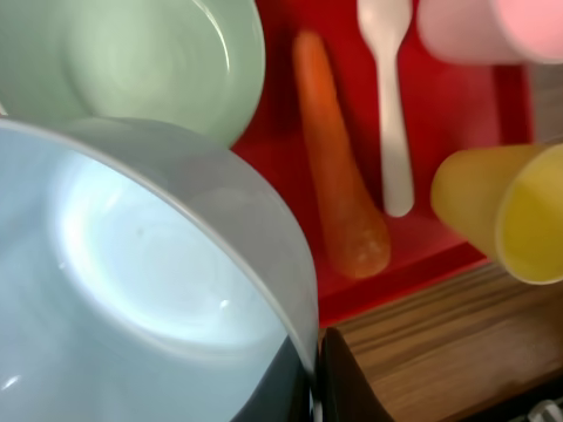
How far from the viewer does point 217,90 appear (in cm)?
21.4

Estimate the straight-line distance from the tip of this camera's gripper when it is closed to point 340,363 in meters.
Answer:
0.024

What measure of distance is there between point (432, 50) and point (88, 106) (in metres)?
0.204

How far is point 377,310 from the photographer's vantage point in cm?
28.1

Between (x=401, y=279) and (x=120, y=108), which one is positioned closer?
(x=120, y=108)

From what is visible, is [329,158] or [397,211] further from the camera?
[397,211]

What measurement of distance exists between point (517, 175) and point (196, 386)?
0.541 ft

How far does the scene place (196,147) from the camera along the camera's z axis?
3.63 inches

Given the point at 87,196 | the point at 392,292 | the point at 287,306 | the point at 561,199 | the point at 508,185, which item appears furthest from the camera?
the point at 392,292

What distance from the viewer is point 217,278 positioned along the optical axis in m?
0.123

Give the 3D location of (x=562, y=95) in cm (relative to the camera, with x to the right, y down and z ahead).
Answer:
(20.8, -8.6, 26.1)

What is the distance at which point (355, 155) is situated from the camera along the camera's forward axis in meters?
0.245

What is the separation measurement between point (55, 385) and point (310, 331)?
9.1 cm

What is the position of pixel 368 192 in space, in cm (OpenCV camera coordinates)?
(5.9, -1.2, 25.2)

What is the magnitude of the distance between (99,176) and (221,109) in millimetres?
110

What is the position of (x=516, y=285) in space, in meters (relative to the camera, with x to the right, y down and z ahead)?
(0.195, 0.062, 0.297)

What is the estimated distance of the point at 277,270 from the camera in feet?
0.266

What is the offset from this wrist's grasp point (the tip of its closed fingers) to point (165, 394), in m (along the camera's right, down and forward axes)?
(-0.046, 0.026, 0.034)

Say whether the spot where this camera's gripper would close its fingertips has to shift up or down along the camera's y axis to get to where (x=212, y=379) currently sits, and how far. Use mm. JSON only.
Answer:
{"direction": "down", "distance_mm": 23}

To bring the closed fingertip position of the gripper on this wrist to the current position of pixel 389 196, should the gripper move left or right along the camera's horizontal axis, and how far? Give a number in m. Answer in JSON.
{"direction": "right", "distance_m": 0.065}

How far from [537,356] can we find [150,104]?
372mm

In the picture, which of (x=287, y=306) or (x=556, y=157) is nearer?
(x=287, y=306)

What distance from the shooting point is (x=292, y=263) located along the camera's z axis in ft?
0.295

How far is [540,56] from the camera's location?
161 millimetres

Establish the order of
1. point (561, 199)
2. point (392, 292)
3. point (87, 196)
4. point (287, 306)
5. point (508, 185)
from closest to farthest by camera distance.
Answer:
1. point (287, 306)
2. point (87, 196)
3. point (508, 185)
4. point (561, 199)
5. point (392, 292)

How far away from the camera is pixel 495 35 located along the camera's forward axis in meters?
0.162

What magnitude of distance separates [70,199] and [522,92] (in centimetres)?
26.7
